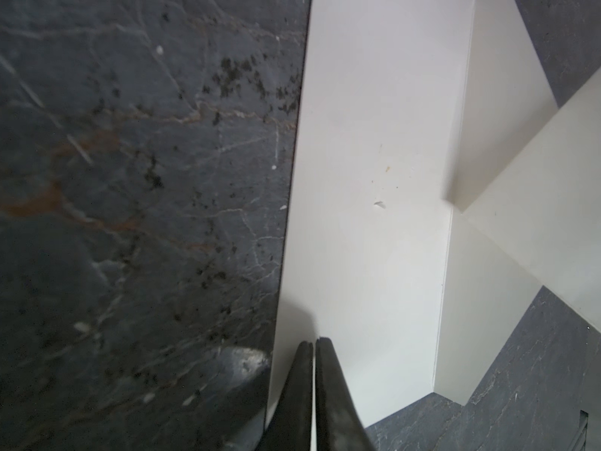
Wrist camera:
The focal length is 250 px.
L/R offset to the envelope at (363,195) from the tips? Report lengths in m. 0.022 m to the right.
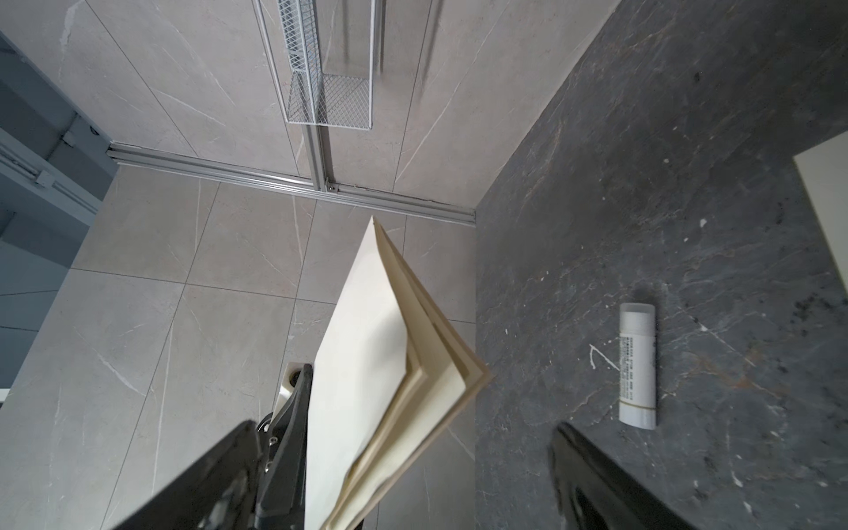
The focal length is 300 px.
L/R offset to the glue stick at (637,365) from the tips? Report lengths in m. 0.201 m to the right.
